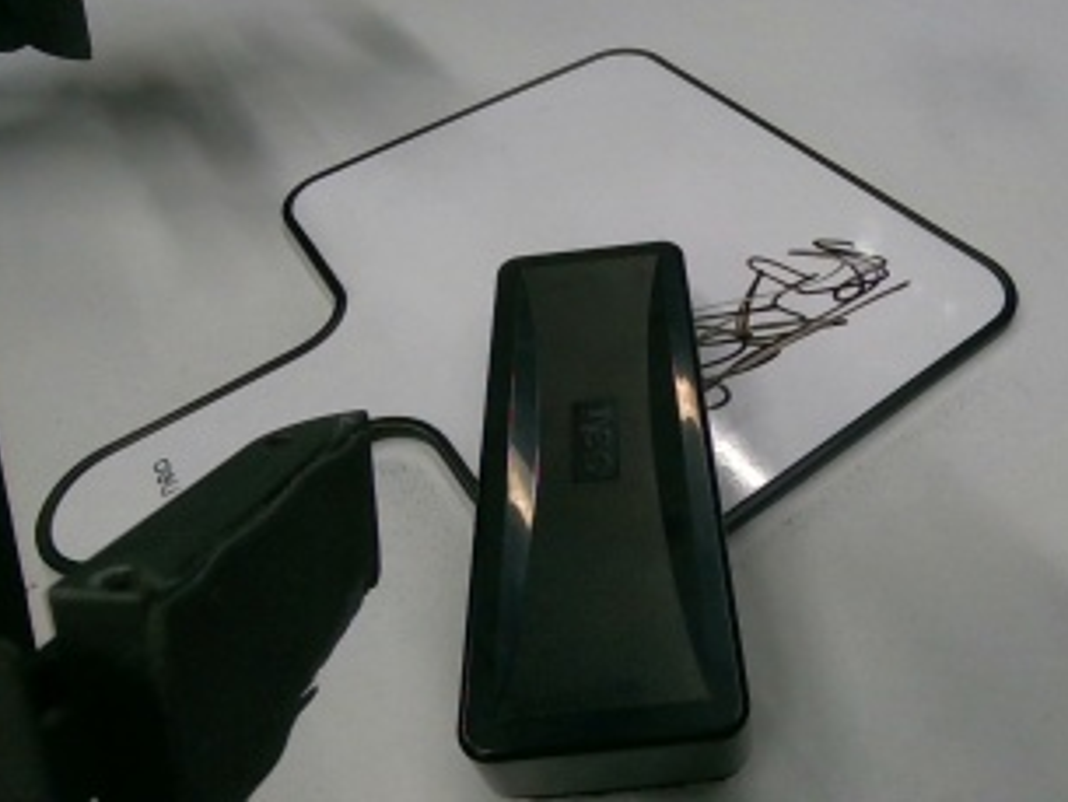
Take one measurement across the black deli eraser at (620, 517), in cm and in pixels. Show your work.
True size: about 4.7 cm
Opposite edges: (479, 534), (715, 507)
Size in the image = sqrt((715 - 479)^2 + (534 - 507)^2) = 238 px
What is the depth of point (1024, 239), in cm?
23.8
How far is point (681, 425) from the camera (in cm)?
16.3
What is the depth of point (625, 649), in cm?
13.3
